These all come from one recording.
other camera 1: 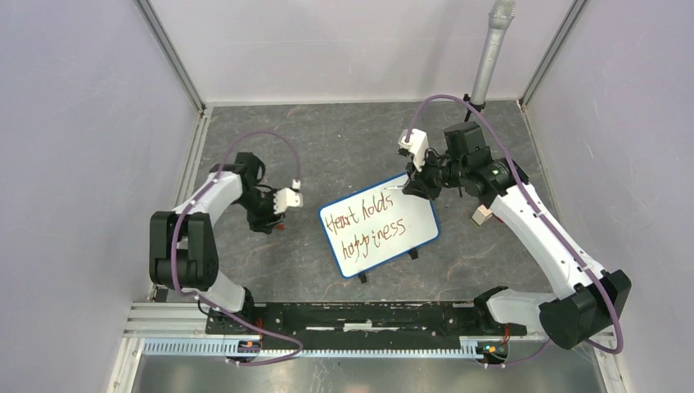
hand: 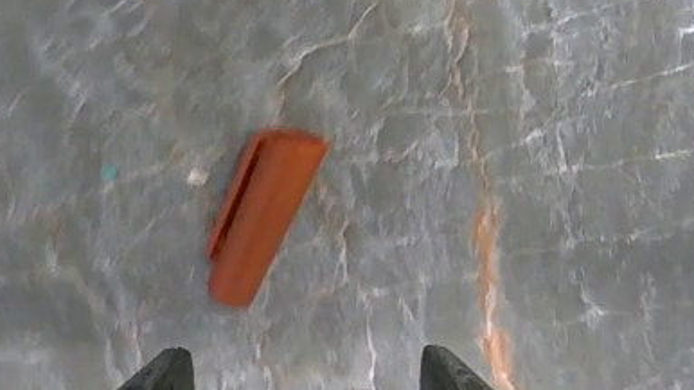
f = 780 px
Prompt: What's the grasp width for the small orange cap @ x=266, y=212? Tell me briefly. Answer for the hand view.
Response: About 0.6 in.

